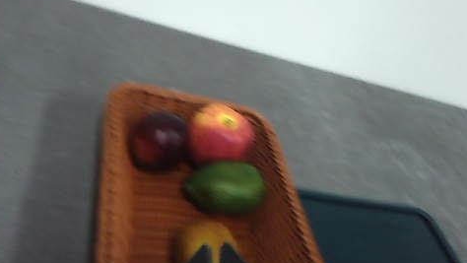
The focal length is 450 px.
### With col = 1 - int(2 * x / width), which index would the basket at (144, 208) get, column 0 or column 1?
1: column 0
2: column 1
2

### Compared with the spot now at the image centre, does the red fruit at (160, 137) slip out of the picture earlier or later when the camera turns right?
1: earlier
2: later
1

